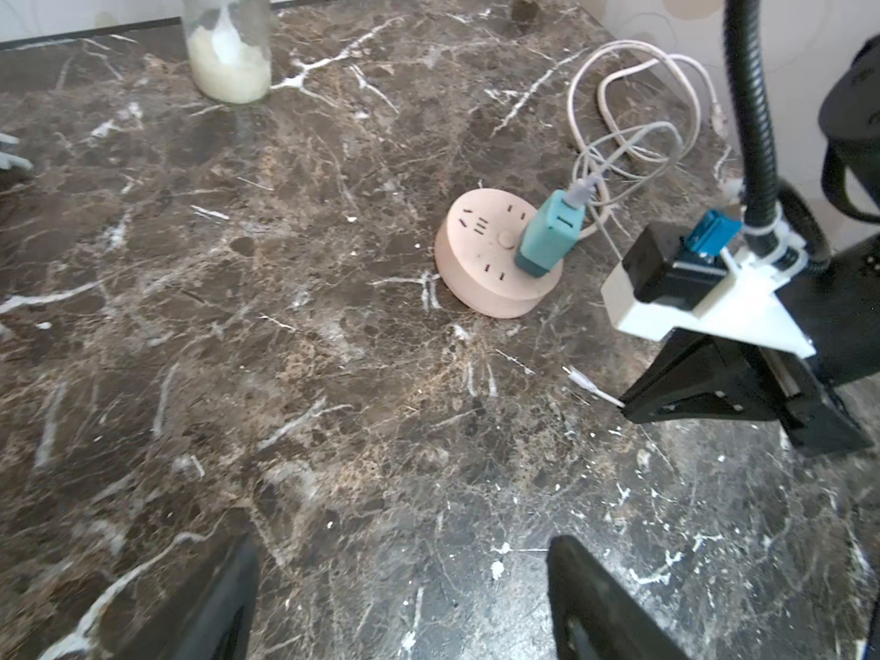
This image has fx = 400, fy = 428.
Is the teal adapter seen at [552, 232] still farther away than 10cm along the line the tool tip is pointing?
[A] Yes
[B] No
A
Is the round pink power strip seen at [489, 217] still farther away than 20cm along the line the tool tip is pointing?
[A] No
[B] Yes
B
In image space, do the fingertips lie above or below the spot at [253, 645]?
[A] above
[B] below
A
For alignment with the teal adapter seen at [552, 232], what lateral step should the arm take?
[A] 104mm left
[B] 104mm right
B
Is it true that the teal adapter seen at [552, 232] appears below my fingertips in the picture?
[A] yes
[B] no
B
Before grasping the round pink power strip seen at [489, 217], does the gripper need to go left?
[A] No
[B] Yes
A
